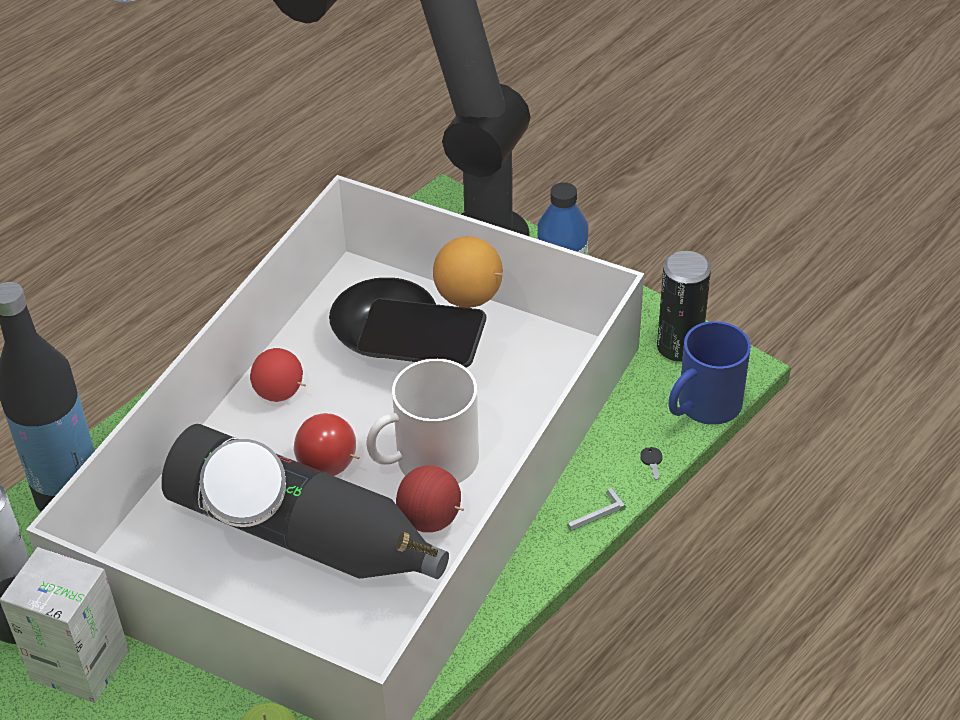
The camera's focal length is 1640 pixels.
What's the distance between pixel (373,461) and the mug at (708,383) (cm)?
38 centimetres
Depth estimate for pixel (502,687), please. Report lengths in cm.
235 centimetres
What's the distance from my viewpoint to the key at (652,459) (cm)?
180 centimetres
